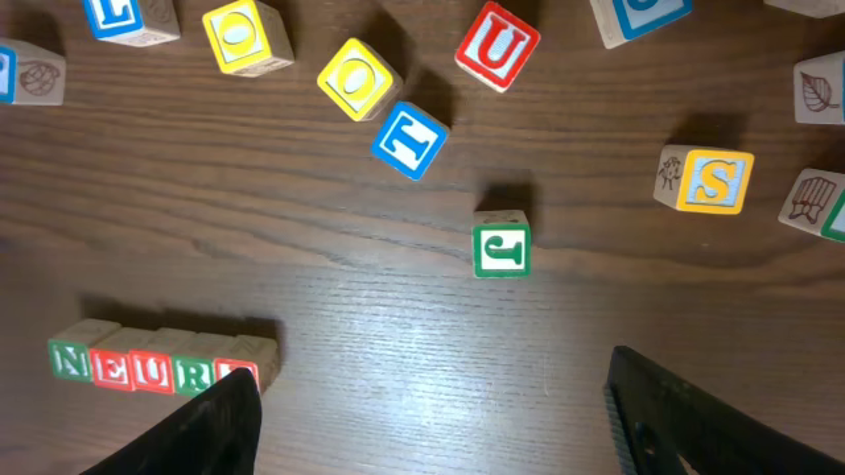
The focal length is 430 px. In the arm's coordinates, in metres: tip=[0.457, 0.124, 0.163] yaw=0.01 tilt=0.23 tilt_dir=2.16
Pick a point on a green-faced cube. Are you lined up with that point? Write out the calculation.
Green-faced cube: at (499, 226)
Where the gripper would land: (456, 229)
Error right in the image ≈ 0.024 m
Error up in the image ≈ 0.009 m
Image right, in the arm's axes = (cos(yaw), sin(yaw)) = (cos(0.01), sin(0.01)) = (1.000, 0.010)
Image up, in the arm's axes = (-sin(yaw), cos(yaw)) = (-0.010, 1.000)
Move = error right × image right + error up × image up = 0.024 × (1.000, 0.010) + 0.009 × (-0.010, 1.000) = (0.024, 0.009) m
New position = tip + move = (0.457, 0.124) + (0.024, 0.009) = (0.481, 0.133) m
Length of the move = √(0.024² + 0.009²) = 0.026 m
Lined up (within 0.02 m)? 0.026 ≥ 0.02, so no
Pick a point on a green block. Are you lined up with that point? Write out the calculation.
Green block: at (69, 354)
Where the gripper would land: (456, 229)
Error right in the image ≈ -0.259 m
Error up in the image ≈ -0.089 m
Image right, in the arm's axes = (cos(yaw), sin(yaw)) = (cos(0.01), sin(0.01)) = (1.000, 0.010)
Image up, in the arm's axes = (-sin(yaw), cos(yaw)) = (-0.010, 1.000)
Move = error right × image right + error up × image up = -0.259 × (1.000, 0.010) + (-0.089) × (-0.010, 1.000) = (-0.258, -0.092) m
New position = tip + move = (0.457, 0.124) + (-0.258, -0.092) = (0.199, 0.032) m
Length of the move = √((-0.258)² + (-0.092)²) = 0.274 m
Lined up (within 0.02 m)? 0.274 ≥ 0.02, so no
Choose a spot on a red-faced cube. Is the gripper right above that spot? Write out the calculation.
Red-faced cube: at (499, 41)
Where the gripper would land: (456, 229)
Error right in the image ≈ 0.020 m
Error up in the image ≈ 0.098 m
Image right, in the arm's axes = (cos(yaw), sin(yaw)) = (cos(0.01), sin(0.01)) = (1.000, 0.010)
Image up, in the arm's axes = (-sin(yaw), cos(yaw)) = (-0.010, 1.000)
Move = error right × image right + error up × image up = 0.020 × (1.000, 0.010) + 0.098 × (-0.010, 1.000) = (0.019, 0.098) m
New position = tip + move = (0.457, 0.124) + (0.019, 0.098) = (0.476, 0.222) m
Length of the move = √(0.019² + 0.098²) = 0.100 m
Lined up (within 0.02 m)? 0.100 ≥ 0.02, so no
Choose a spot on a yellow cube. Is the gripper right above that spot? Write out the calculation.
Yellow cube: at (244, 25)
Where the gripper would land: (456, 229)
Error right in the image ≈ -0.106 m
Error up in the image ≈ 0.109 m
Image right, in the arm's axes = (cos(yaw), sin(yaw)) = (cos(0.01), sin(0.01)) = (1.000, 0.010)
Image up, in the arm's axes = (-sin(yaw), cos(yaw)) = (-0.010, 1.000)
Move = error right × image right + error up × image up = -0.106 × (1.000, 0.010) + 0.109 × (-0.010, 1.000) = (-0.107, 0.108) m
New position = tip + move = (0.457, 0.124) + (-0.107, 0.108) = (0.350, 0.232) m
Length of the move = √((-0.107)² + 0.108²) = 0.152 m
Lined up (within 0.02 m)? 0.152 ≥ 0.02, so no
